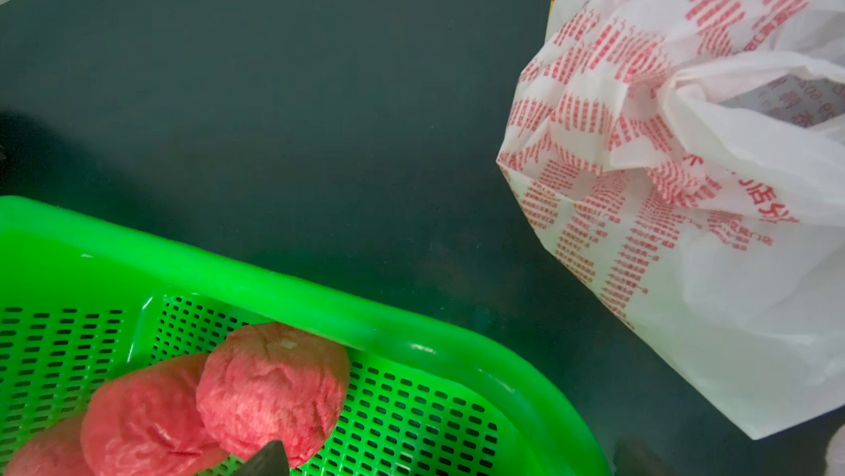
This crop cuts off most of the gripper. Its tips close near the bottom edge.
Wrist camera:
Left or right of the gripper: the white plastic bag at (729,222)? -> right
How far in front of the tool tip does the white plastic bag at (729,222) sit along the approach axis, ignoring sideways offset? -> 5.6 cm
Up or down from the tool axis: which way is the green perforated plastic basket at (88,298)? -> down
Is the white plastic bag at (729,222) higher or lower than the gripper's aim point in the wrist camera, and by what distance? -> 4.9 cm up
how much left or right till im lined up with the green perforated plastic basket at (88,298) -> 25.2 cm left
